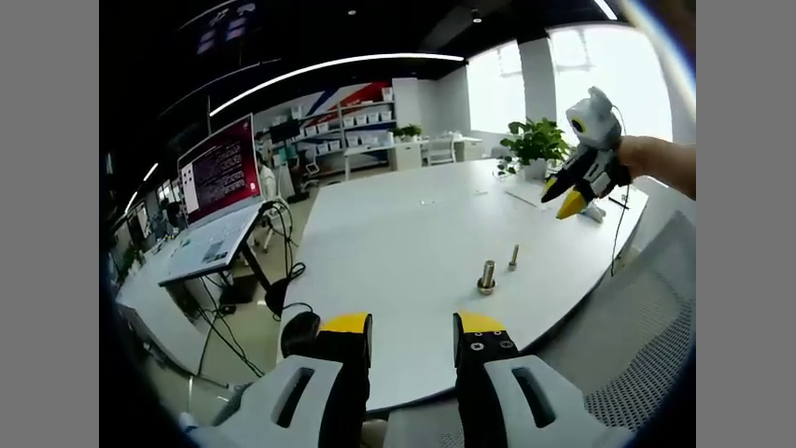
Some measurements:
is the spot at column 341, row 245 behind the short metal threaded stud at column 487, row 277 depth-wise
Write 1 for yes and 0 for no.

1

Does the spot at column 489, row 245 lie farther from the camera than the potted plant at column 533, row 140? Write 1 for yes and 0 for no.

0

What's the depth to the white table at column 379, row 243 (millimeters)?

534

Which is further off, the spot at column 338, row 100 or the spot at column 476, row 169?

spot at column 338, row 100

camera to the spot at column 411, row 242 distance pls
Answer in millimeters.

523

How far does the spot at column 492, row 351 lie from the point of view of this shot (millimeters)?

67

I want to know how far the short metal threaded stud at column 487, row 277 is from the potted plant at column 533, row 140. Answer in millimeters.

918

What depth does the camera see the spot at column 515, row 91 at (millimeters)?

2132

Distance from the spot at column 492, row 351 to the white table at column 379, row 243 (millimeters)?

481

